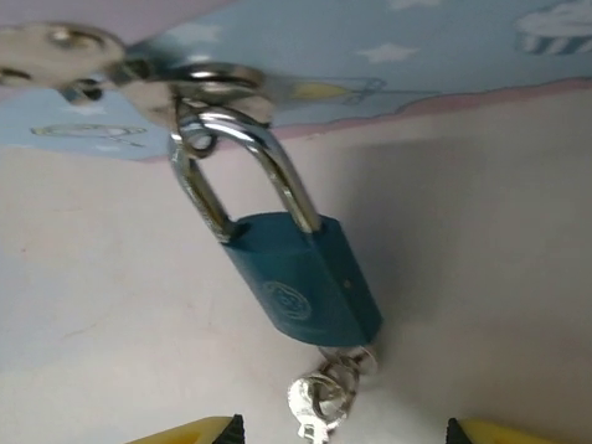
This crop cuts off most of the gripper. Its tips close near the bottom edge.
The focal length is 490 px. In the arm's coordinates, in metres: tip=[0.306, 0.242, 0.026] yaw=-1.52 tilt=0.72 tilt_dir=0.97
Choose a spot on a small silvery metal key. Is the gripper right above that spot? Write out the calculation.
Small silvery metal key: at (314, 421)
Spot straight below the gripper: (379, 422)
Offset right in the image ≈ -0.017 m
Offset up in the image ≈ -0.003 m
Image right, in the arm's axes = (cos(yaw), sin(yaw)) = (cos(-1.52), sin(-1.52)) = (0.051, -0.999)
Image up, in the arm's axes = (-sin(yaw), cos(yaw)) = (0.999, 0.051)
Move = offset right × image right + offset up × image up = -0.017 × (0.051, -0.999) + (-0.003) × (0.999, 0.051) = (-0.004, 0.017) m
New position = tip + move = (0.306, 0.242) + (-0.004, 0.017) = (0.302, 0.259) m
Distance to move = √((-0.004)² + 0.017²) = 0.017 m
Lined up (within 0.02 m)? 0.017 < 0.02, so yes
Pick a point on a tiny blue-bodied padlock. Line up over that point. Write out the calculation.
Tiny blue-bodied padlock: at (302, 282)
Spot straight below the gripper: (379, 422)
Offset right in the image ≈ 0.000 m
Offset up in the image ≈ 0.031 m
Image right, in the arm's axes = (cos(yaw), sin(yaw)) = (cos(-1.52), sin(-1.52)) = (0.051, -0.999)
Image up, in the arm's axes = (-sin(yaw), cos(yaw)) = (0.999, 0.051)
Move = offset right × image right + offset up × image up = 0.000 × (0.051, -0.999) + 0.031 × (0.999, 0.051) = (0.031, 0.002) m
New position = tip + move = (0.306, 0.242) + (0.031, 0.002) = (0.337, 0.244) m
Distance to move = √(0.031² + 0.002²) = 0.031 m
Lined up to begin with (within 0.02 m)? 0.031 ≥ 0.02, so no
